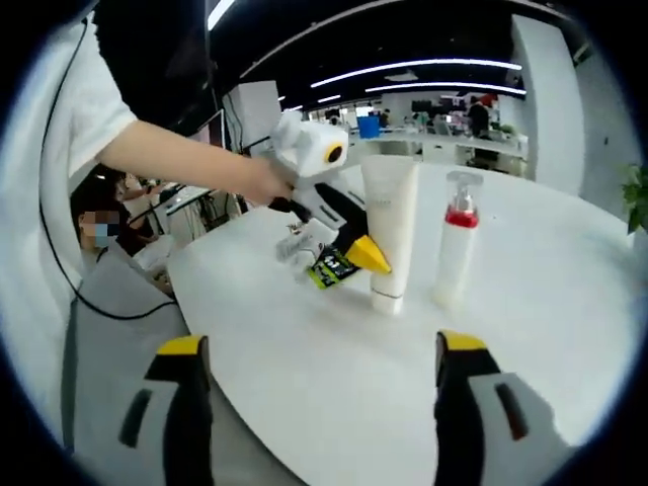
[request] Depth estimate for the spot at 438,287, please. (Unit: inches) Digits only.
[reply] 9.1
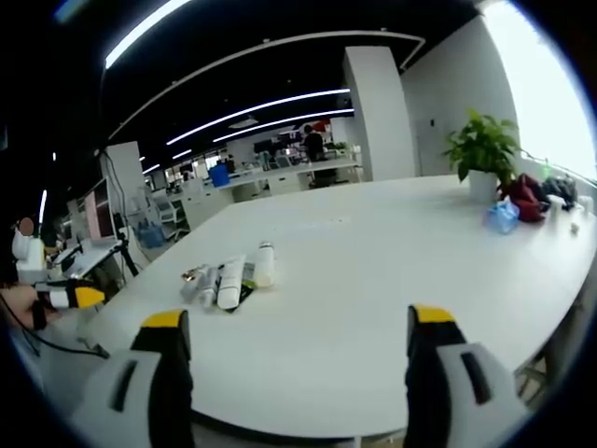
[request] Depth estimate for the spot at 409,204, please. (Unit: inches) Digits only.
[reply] 25.8
